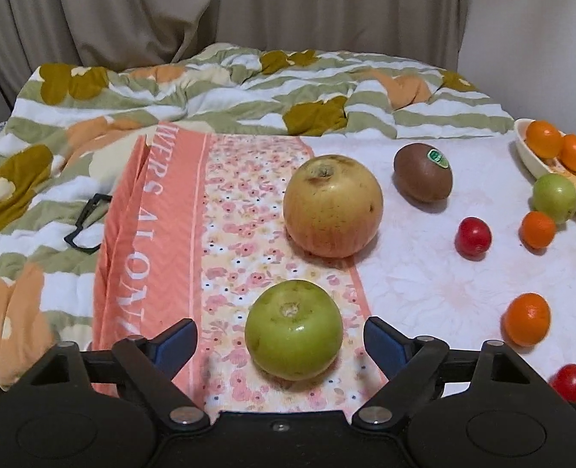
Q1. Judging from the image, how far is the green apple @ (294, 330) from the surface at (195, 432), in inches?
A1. 3.6 in

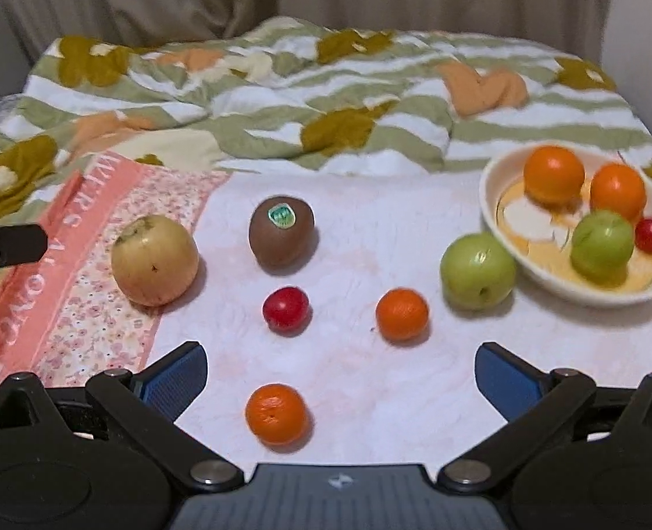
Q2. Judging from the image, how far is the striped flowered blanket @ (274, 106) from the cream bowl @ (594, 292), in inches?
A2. 30.0 in

